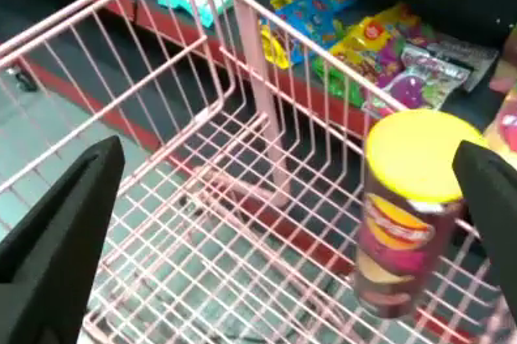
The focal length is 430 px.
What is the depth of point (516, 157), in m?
0.576
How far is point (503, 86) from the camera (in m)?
0.656
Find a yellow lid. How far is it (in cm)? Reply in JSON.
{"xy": [414, 138], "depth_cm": 25.3}
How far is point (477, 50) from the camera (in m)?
0.707
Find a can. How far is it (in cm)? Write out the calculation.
Pixel: (411, 200)
Edges: (363, 197), (454, 229)
Size in the image = √((454 - 363)² + (229 - 197)²) = 96 px
Real size ≈ 5.6 cm
Depth = focal length × real size / size in the image = 430 × 5.6 / 96 = 25.1 cm
